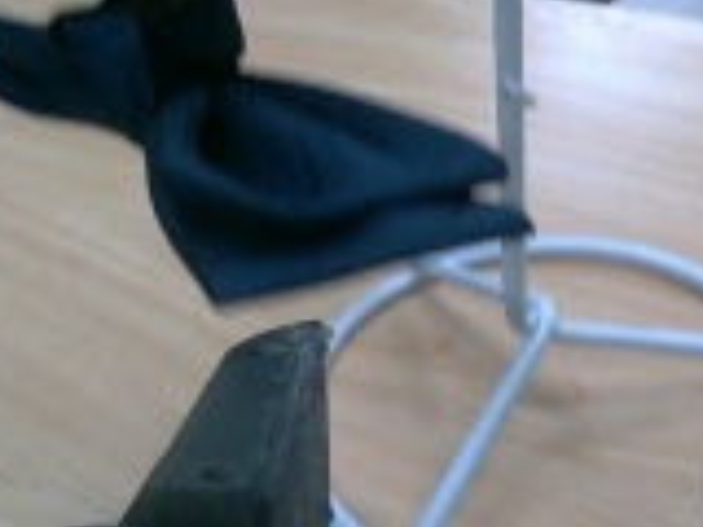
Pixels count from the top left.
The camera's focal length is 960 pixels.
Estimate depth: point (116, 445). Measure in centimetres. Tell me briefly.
The camera is 25.4 centimeters from point (116, 445).
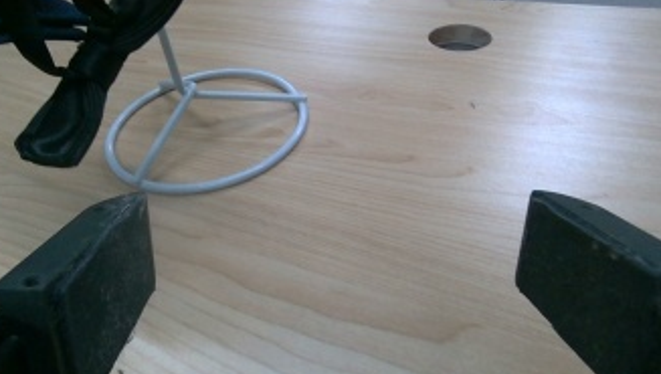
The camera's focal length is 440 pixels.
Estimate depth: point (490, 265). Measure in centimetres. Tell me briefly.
The camera is 20.3 centimeters from point (490, 265).
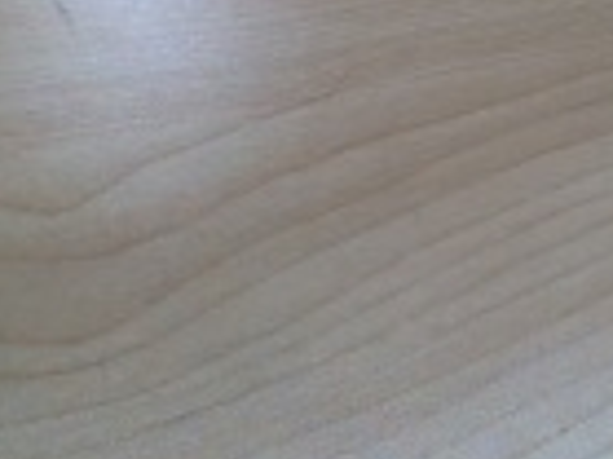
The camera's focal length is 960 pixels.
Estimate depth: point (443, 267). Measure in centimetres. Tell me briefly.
The camera is 15.7 centimeters from point (443, 267).
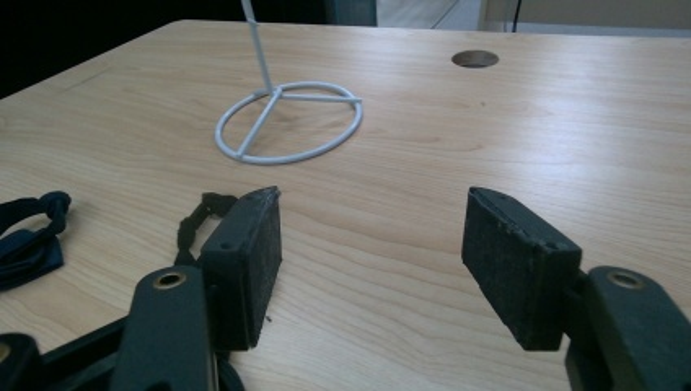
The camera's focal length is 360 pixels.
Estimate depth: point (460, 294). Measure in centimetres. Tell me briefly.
The camera is 18.4 centimeters from point (460, 294).
